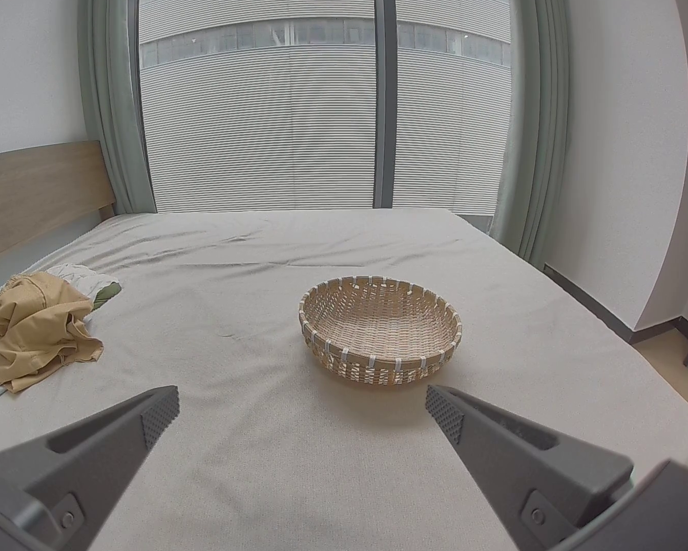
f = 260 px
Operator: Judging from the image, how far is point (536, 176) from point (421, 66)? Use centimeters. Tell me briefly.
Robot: It's about 87.4 cm.
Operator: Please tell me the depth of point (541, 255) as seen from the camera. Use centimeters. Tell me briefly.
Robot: 144.8 cm from the camera.
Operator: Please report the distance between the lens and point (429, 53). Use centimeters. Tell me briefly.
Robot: Approximately 109.4 cm.
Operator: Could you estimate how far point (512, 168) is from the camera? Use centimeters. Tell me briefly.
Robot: Depth: 128.8 cm.
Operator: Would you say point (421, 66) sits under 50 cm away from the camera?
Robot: no
